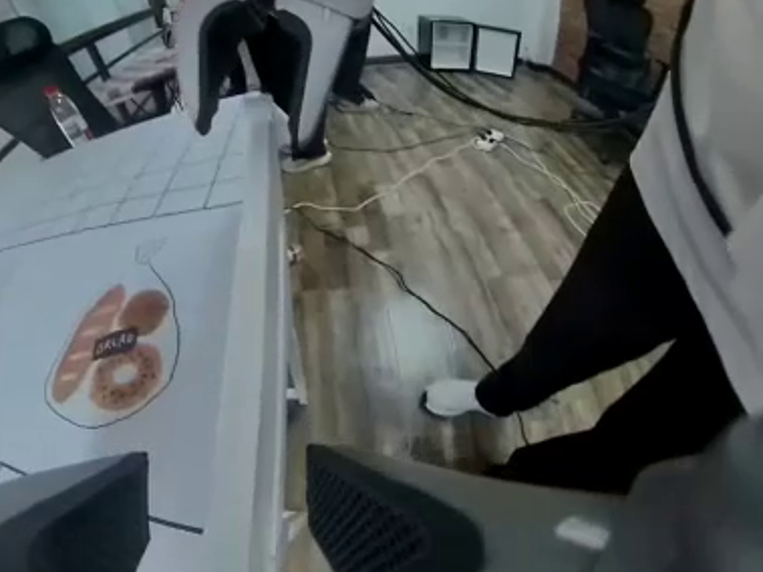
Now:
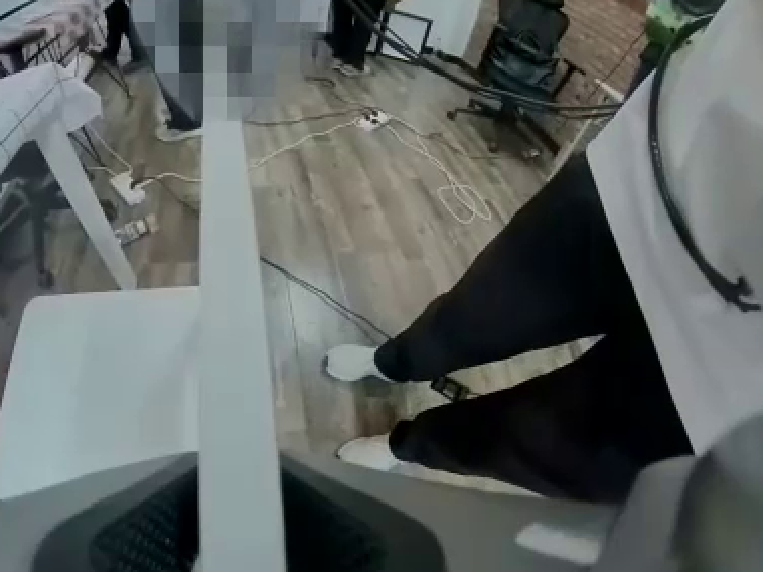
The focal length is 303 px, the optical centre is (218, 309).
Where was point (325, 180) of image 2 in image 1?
[458, 204]
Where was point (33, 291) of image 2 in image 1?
hidden
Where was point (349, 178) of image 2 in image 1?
[481, 201]
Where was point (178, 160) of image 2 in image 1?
[308, 189]
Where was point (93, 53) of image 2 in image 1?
hidden
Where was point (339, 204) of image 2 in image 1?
[477, 228]
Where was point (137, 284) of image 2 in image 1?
[291, 313]
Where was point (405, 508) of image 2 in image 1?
on the gripper
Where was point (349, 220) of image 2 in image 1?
[490, 244]
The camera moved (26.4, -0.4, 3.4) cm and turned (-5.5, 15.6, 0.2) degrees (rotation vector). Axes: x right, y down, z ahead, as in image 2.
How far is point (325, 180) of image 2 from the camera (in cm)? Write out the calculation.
Same point in image 1: (458, 204)
Lens distortion: too large to triangulate
Depth: about 132.4 cm
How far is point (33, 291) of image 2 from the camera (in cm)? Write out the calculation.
Same point in image 1: hidden, so can't triangulate
Depth: about 112.0 cm
